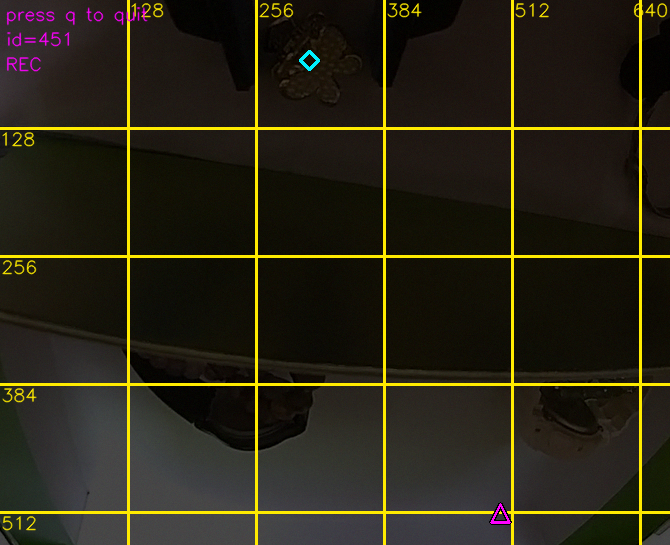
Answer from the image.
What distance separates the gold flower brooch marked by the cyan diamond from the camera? It's 11.0 centimeters away.
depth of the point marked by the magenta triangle Estimated at 27.4 centimeters.
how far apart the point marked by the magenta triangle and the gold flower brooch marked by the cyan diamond About 28.2 centimeters.
